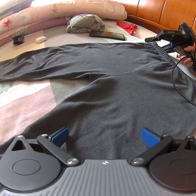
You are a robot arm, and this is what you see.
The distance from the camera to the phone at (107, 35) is 0.451 meters.
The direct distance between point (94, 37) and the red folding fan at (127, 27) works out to 0.284 meters.
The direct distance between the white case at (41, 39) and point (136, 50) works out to 0.402 meters.
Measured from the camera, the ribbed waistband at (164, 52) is 0.333 meters away.
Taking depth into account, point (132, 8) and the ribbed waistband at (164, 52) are 0.780 meters apart.
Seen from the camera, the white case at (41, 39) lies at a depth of 0.407 meters.
